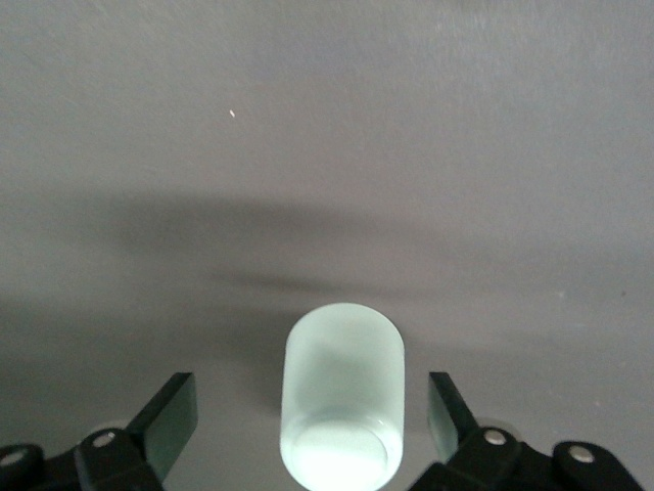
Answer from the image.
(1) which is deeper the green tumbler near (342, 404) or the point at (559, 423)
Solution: The point at (559, 423)
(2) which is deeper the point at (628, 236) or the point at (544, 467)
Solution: The point at (628, 236)
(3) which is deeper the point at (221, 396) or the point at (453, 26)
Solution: The point at (221, 396)
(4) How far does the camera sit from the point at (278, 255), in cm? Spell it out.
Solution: Twenty-four centimetres
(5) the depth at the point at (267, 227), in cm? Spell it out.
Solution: Twenty-three centimetres
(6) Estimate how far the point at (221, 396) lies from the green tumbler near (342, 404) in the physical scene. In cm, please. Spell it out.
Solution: Thirteen centimetres
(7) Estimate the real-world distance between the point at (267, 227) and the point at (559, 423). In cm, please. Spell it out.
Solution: Twenty-four centimetres
